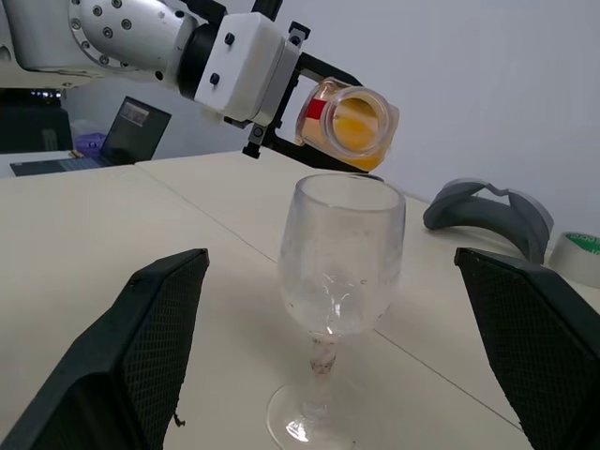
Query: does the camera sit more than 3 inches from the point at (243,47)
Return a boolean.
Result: True
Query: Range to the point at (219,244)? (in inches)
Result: 18.9 inches
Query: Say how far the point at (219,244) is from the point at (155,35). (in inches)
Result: 11.9 inches
